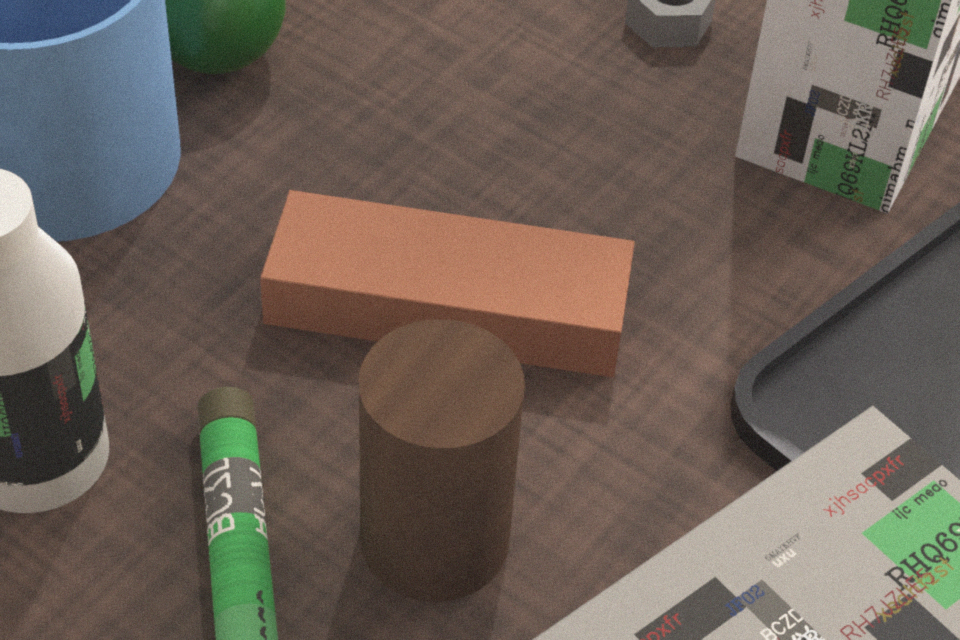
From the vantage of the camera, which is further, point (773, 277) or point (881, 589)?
point (773, 277)

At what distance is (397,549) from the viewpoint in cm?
56.0

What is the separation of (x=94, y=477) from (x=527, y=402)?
148 millimetres

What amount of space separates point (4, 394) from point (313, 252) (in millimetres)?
133

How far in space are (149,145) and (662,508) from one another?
228mm

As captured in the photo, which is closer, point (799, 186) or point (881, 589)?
point (881, 589)

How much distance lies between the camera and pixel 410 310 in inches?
24.81

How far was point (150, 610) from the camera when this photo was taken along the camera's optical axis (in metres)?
0.570

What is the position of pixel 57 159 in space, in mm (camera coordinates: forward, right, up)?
(641, -148, 56)

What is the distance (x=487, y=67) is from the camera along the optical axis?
2.443 feet

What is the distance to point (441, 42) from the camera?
75.4cm

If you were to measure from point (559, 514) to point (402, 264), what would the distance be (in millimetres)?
105

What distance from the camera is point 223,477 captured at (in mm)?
582

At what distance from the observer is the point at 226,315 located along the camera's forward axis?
651mm

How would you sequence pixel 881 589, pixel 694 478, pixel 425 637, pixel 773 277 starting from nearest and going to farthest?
pixel 881 589 < pixel 425 637 < pixel 694 478 < pixel 773 277

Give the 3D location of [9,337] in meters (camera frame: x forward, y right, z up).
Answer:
(0.530, -0.136, -0.005)

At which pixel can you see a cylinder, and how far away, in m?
[438,457], 0.520 m

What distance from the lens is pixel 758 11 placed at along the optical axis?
77.6cm
